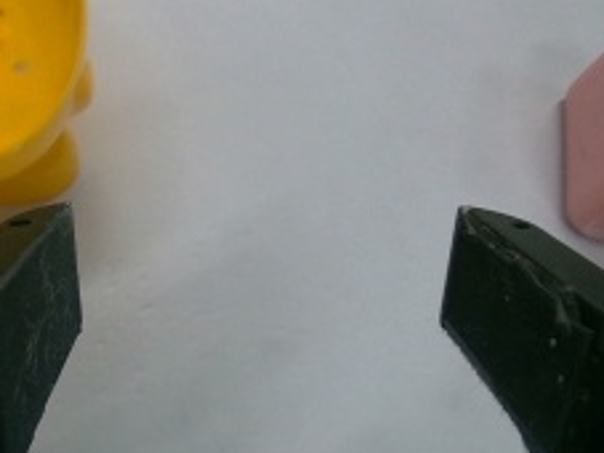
Judge whether point (347, 323) lies more than 30 centimeters away from the camera.

No.

which one is more distant point (400, 211) or point (171, 398)

Point (400, 211) is farther.

Is point (219, 243) further away from the camera than point (485, 155)?

No.

